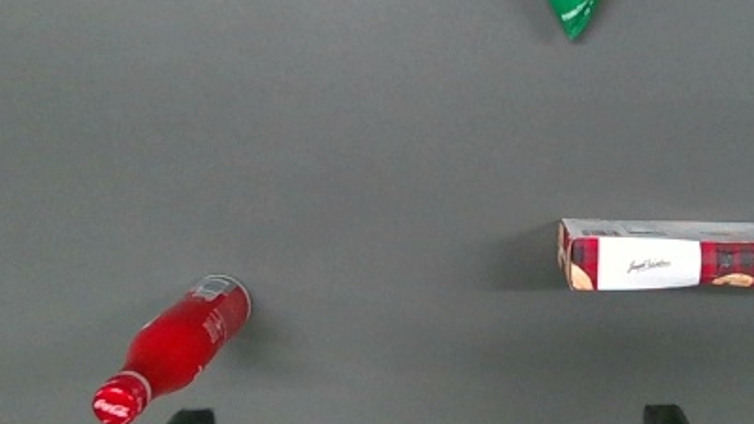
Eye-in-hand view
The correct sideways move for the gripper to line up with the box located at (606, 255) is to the right.
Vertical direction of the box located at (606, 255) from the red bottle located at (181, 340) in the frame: up
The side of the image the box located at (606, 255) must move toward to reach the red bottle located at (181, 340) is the left.
